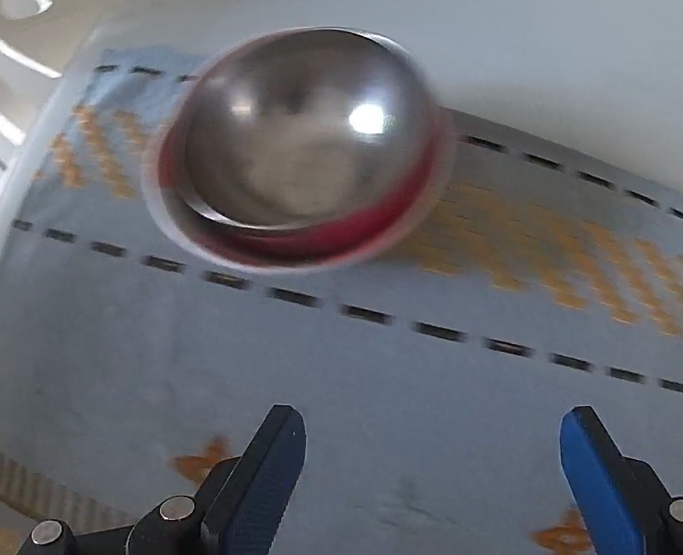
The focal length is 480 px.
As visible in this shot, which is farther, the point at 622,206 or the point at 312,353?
the point at 622,206

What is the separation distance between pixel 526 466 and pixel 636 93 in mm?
295

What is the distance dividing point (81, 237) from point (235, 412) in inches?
5.66

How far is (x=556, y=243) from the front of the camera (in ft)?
0.880

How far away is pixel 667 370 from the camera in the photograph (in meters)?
0.245

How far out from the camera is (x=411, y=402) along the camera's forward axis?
0.242 meters

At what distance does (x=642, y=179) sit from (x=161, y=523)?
34.0 cm

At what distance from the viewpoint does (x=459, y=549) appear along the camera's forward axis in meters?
0.219

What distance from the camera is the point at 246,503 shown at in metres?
0.080

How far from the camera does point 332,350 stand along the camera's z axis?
0.250 m

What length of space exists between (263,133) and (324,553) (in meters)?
0.223

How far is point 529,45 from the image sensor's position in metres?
0.316

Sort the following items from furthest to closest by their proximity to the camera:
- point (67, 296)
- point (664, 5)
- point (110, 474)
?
point (664, 5), point (67, 296), point (110, 474)

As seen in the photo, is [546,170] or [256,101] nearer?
[256,101]

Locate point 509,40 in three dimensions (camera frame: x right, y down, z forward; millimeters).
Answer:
(120, -181, 316)

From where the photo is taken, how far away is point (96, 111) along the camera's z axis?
0.291m

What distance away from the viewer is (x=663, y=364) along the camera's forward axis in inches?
9.71

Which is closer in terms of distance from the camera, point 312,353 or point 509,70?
point 312,353

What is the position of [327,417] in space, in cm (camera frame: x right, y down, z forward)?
(-0.9, 7.1, 24.0)

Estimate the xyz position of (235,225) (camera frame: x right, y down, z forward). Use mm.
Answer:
(-43, -20, 188)

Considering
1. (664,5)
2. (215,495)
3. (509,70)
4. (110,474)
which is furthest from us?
(664,5)

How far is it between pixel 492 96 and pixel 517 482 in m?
0.246

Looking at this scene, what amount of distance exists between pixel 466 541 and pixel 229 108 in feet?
0.850
